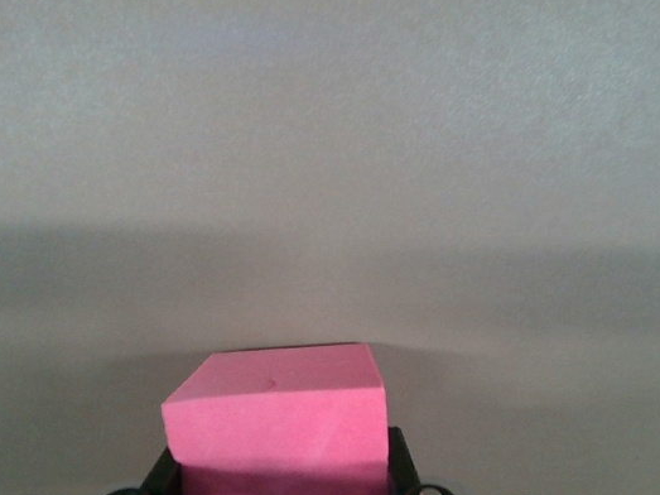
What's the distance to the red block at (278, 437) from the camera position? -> approximately 123 mm
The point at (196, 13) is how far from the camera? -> approximately 171 mm
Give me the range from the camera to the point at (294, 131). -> approximately 178 mm
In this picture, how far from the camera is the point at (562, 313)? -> approximately 191 mm
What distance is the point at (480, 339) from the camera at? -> approximately 192 mm
